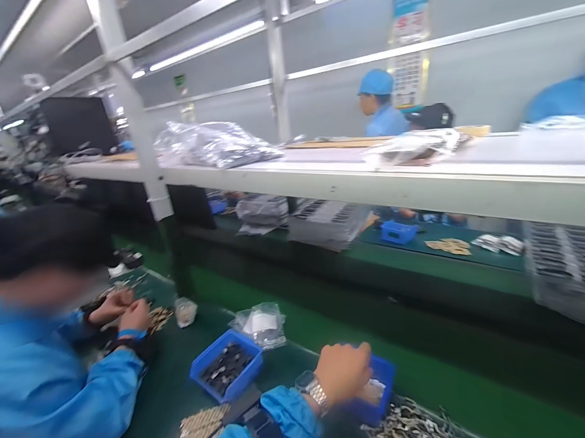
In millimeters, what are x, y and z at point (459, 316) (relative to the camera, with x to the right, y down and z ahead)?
(635, 372, 983)

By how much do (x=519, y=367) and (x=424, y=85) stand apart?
76.29 inches

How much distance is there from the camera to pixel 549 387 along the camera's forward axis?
741mm

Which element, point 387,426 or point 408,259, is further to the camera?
point 408,259

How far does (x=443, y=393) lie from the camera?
939 mm

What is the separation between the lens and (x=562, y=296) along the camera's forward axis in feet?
2.336

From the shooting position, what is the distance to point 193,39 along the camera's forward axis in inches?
65.72

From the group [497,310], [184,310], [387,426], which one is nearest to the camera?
[387,426]

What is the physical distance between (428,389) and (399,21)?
7.620ft

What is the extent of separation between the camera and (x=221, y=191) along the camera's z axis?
1.947 metres

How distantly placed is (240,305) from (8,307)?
2.184ft

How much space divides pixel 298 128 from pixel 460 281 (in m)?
1.301

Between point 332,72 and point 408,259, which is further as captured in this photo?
point 332,72

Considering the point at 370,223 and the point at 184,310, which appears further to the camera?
the point at 370,223

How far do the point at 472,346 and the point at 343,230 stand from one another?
62.1cm

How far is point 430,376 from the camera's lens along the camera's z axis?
0.984m

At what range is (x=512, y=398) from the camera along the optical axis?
804 mm

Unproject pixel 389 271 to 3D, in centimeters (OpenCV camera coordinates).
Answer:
(43.2, 23.6, 115.4)

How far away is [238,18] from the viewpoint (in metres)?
1.576

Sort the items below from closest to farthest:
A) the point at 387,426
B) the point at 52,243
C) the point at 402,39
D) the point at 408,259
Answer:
the point at 387,426 < the point at 52,243 < the point at 408,259 < the point at 402,39

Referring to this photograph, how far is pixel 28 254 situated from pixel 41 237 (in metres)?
0.038

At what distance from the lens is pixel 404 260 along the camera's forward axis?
1.129 metres

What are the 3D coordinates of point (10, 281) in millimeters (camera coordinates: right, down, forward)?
(-554, 123, 507)
